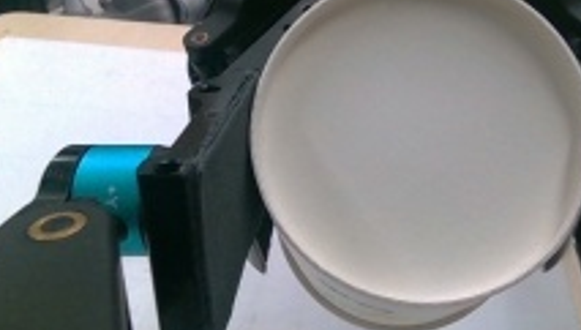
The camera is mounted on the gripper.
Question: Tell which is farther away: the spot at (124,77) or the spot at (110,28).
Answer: spot at (110,28)

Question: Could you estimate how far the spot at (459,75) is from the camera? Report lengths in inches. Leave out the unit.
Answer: 3

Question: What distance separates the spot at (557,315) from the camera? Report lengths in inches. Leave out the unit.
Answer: 12

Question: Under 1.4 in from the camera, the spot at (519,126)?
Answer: no

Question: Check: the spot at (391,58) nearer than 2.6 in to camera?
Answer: no

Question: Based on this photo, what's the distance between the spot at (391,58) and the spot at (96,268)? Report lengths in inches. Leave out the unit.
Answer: 2

